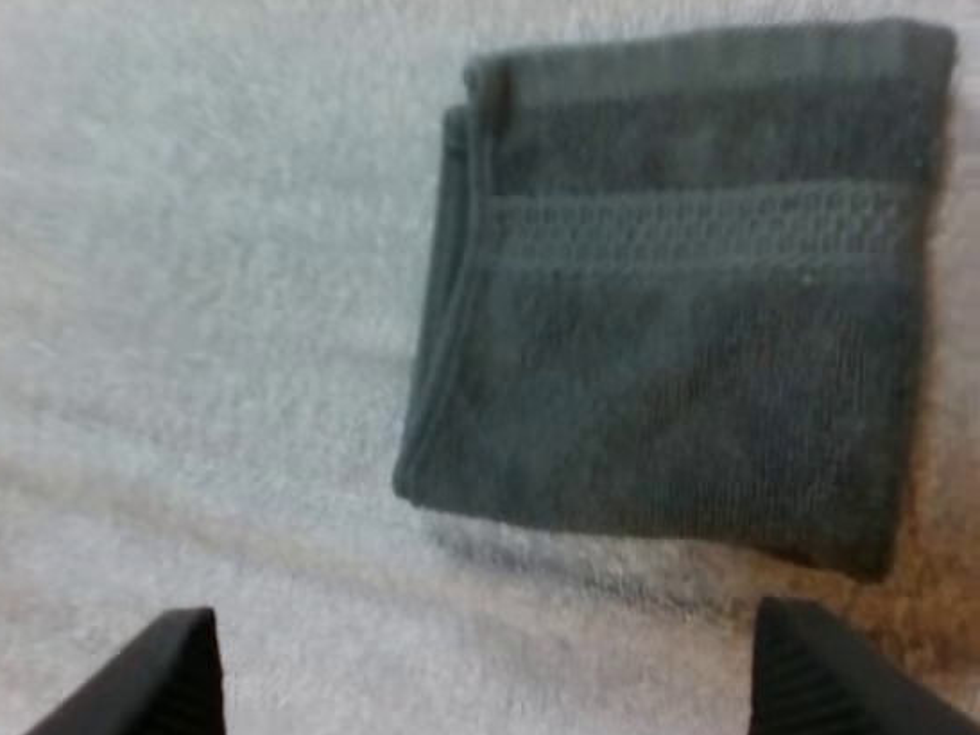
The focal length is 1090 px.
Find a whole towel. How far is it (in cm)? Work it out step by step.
Pixel: (670, 337)
Opposite edges: (642, 534), (712, 30)
Apparent size = √((712 − 642)² + (534 − 30)²) = 509 px
Real size ≈ 14.0 cm
Distance from the camera = focal length × real size / apparent size = 1090 × 14.0 / 509 = 30.0 cm
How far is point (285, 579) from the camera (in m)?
0.32
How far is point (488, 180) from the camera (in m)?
0.31
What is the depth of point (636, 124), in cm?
30.3
